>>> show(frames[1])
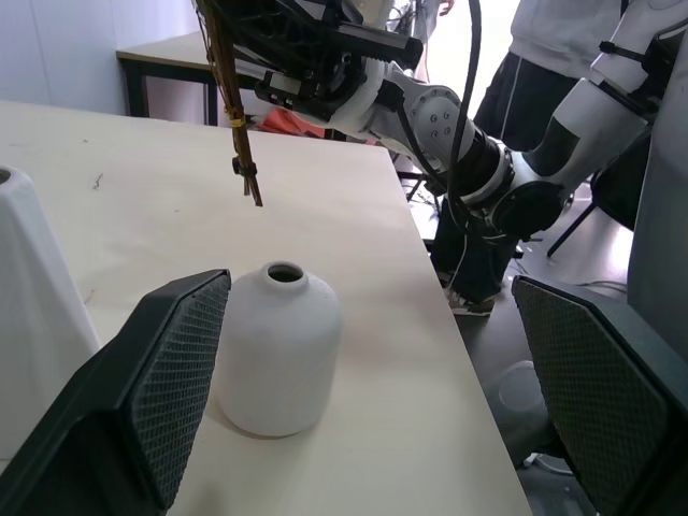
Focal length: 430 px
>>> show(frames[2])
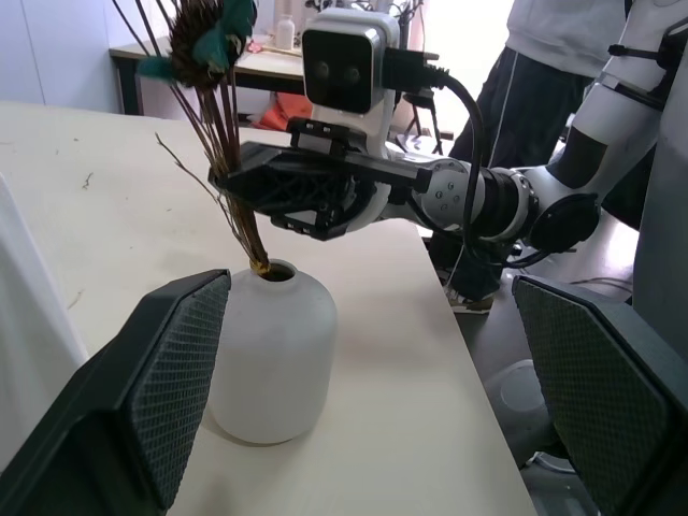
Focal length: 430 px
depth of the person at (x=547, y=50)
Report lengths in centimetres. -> Approximately 98.4 cm
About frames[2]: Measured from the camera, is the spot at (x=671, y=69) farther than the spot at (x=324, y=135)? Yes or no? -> Yes
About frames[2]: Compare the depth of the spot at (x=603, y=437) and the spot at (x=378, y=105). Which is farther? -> The spot at (x=378, y=105)
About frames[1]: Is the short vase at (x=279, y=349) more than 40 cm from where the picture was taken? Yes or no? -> No
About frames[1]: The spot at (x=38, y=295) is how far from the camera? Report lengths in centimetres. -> Approximately 18.8 cm
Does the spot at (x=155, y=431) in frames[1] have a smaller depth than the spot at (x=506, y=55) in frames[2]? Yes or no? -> Yes
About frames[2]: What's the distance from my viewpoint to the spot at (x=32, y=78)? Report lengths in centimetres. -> Approximately 83.4 cm
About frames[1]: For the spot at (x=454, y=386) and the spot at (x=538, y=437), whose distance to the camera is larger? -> The spot at (x=538, y=437)
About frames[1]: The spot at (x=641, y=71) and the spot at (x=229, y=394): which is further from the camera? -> The spot at (x=641, y=71)
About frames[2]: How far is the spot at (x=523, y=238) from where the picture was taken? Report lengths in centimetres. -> Approximately 36.0 cm
